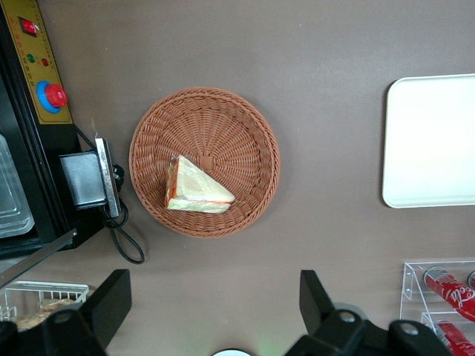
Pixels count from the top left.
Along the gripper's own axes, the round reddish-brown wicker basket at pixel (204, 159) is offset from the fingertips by 57 millimeters left, 26 millimeters up and 436 millimeters forward.
